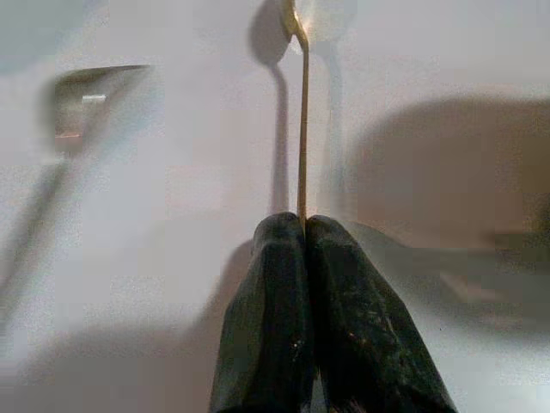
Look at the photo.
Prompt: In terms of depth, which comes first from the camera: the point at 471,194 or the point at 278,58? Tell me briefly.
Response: The point at 471,194, it seems.

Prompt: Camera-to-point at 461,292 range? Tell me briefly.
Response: It's about 93 mm away.

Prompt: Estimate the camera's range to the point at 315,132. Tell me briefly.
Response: It's about 129 mm away.

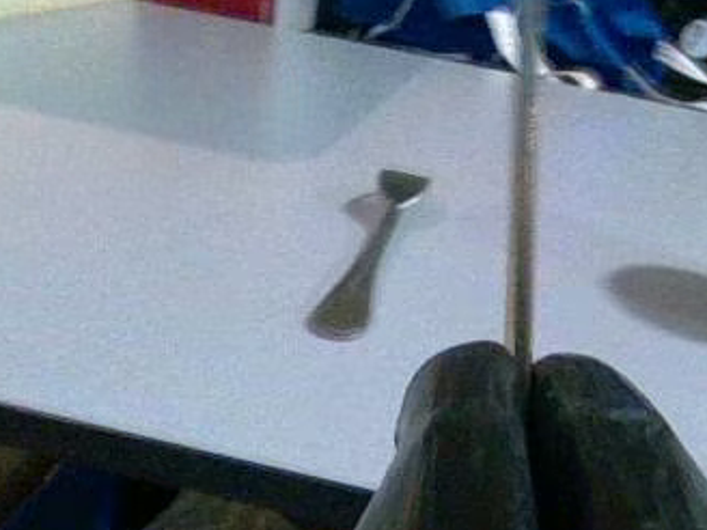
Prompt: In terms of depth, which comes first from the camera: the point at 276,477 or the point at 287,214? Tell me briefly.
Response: The point at 276,477, it seems.

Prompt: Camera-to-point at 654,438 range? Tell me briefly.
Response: It's about 71 mm away.

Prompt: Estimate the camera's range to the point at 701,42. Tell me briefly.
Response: It's about 1103 mm away.

